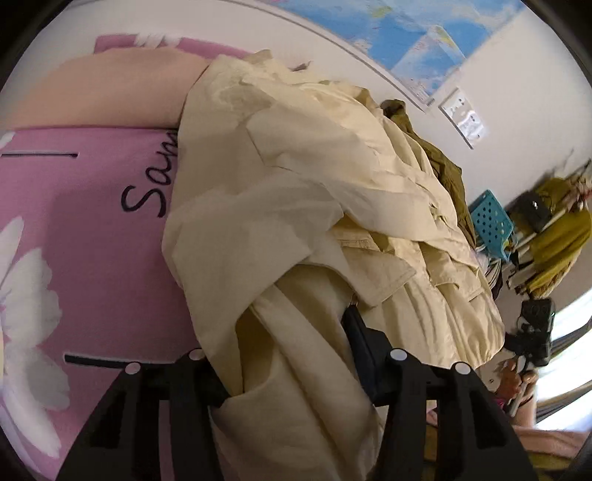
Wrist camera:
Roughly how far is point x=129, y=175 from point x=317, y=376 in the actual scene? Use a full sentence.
The direct distance between point x=129, y=175 and point x=317, y=376 works out to 7.4 in.
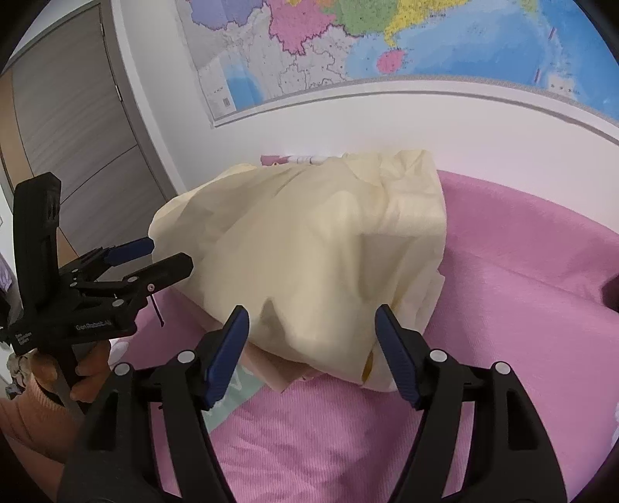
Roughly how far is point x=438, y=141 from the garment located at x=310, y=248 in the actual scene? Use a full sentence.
The direct distance between point x=438, y=141 and the garment located at x=310, y=248 works out to 7.8 in.
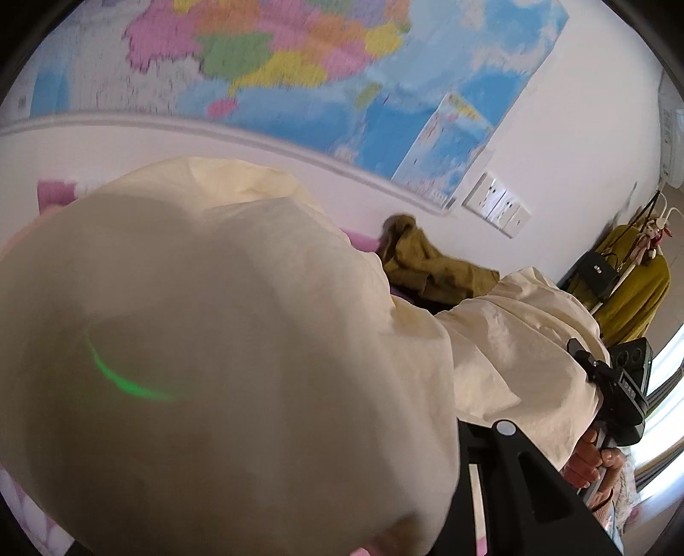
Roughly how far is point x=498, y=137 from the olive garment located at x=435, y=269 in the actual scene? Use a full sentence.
The direct distance between point x=498, y=137 and the olive garment located at x=435, y=269 works out to 11.4 in.
